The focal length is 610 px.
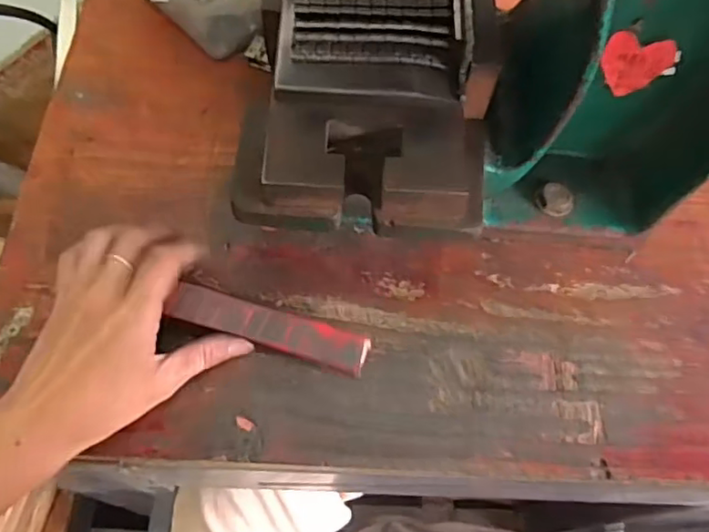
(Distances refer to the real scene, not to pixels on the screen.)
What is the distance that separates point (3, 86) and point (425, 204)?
0.709 m

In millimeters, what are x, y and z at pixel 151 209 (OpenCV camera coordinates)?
(-136, -38, 410)

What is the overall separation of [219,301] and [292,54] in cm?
14.3

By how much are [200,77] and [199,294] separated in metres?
0.190

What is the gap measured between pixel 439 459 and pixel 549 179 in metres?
0.195

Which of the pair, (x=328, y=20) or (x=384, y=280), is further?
(x=384, y=280)

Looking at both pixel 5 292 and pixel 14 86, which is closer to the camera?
pixel 5 292

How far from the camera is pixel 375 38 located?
0.319m

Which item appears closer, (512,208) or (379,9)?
(379,9)

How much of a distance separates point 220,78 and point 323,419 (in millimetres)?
264

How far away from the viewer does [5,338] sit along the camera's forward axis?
363 millimetres

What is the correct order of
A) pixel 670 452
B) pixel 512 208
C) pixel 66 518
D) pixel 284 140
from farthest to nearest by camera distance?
1. pixel 66 518
2. pixel 512 208
3. pixel 670 452
4. pixel 284 140

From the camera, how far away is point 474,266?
39.7cm

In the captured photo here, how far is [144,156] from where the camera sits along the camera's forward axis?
429 mm

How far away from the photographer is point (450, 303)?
1.264ft

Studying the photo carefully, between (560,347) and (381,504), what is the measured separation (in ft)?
1.852

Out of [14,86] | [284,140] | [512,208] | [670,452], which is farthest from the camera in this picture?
[14,86]

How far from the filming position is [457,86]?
316 millimetres

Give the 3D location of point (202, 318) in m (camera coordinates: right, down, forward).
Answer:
(-0.087, 0.030, 0.350)

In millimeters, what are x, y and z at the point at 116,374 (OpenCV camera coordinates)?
(-120, 55, 308)

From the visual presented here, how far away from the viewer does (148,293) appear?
0.314 m

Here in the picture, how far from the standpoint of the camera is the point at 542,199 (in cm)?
39.3

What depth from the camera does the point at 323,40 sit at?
319 mm
